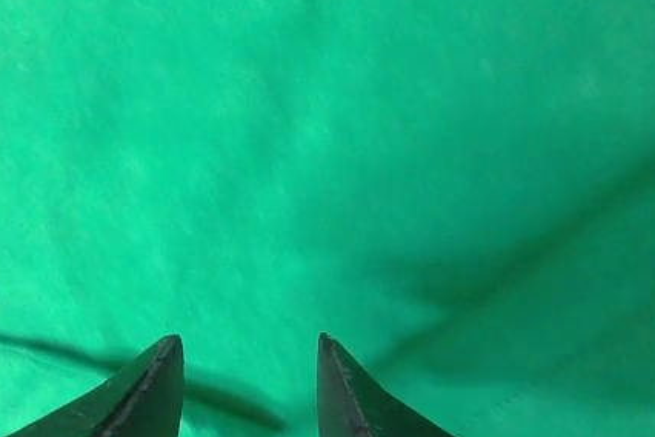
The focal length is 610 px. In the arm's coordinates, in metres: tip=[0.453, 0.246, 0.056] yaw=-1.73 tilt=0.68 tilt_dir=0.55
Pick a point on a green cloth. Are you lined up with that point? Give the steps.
Green cloth: pixel (438, 140)
Spot straight below the gripper: (308, 300)
Offset right in the image ≈ 0.034 m
Offset up in the image ≈ 0.048 m
Image right, in the arm's axes = (cos(yaw), sin(yaw)) = (cos(-1.73), sin(-1.73)) = (-0.159, -0.987)
Image up, in the arm's axes = (-sin(yaw), cos(yaw)) = (0.987, -0.159)
Move = offset right * image right + offset up * image up = 0.034 * (-0.159, -0.987) + 0.048 * (0.987, -0.159) = (0.042, -0.041) m
Goal = tip + move = (0.453, 0.246) + (0.042, -0.041) = (0.495, 0.205) m
Length of the move = sqrt(0.042^2 + (-0.041)^2) = 0.059 m
Lined up (within 0.02 m)? 0.059 >= 0.02, so no
